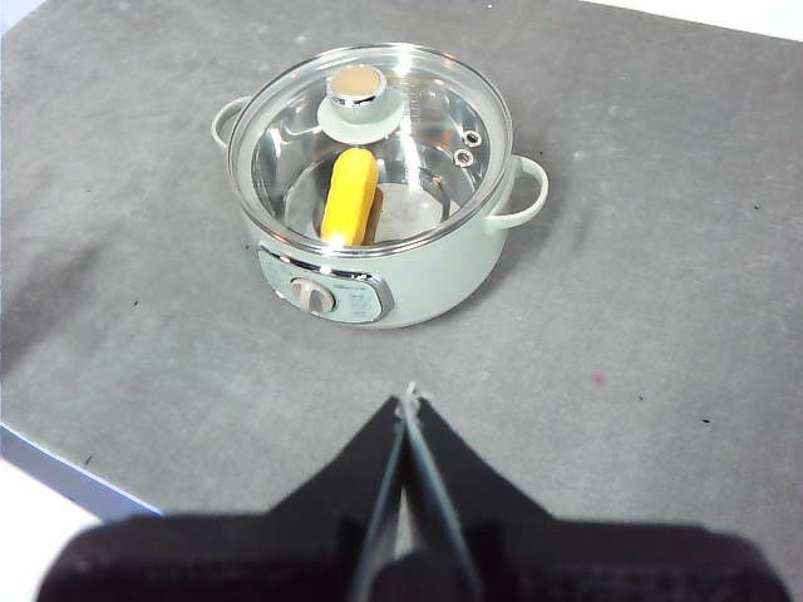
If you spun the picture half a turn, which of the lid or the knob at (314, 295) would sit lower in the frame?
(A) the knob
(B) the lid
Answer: B
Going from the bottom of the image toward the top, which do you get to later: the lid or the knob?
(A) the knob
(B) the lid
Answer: B
